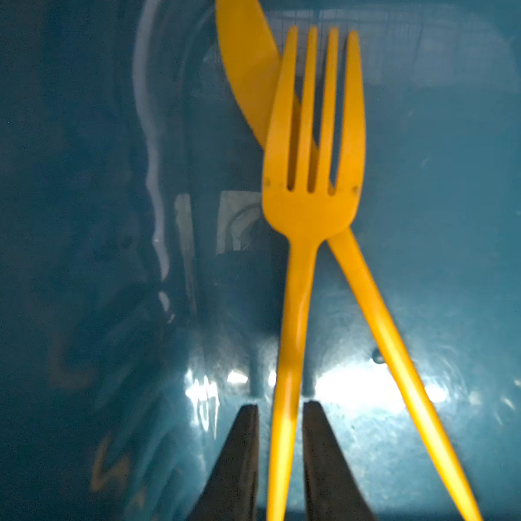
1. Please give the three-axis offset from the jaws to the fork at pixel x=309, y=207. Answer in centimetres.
1.0 centimeters to the right / 6.4 centimeters up / 1.1 centimeters forward
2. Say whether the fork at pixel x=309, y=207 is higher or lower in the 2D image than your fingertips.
higher
